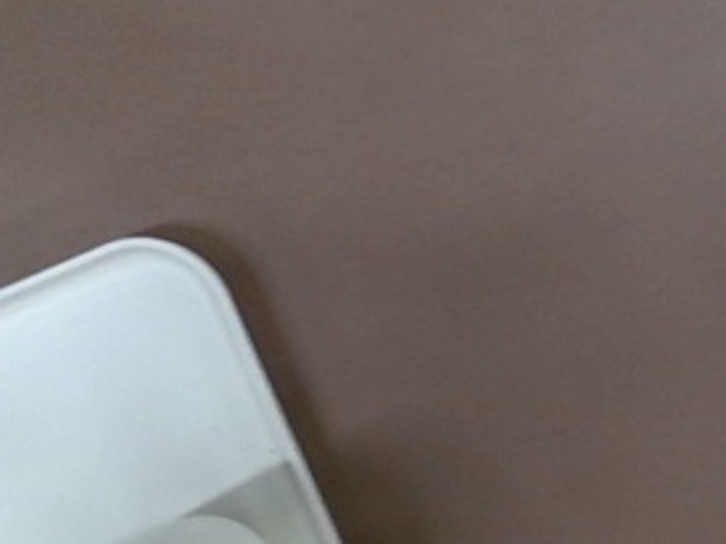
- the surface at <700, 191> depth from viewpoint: 13.6 inches
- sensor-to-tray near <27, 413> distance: 15.7 inches
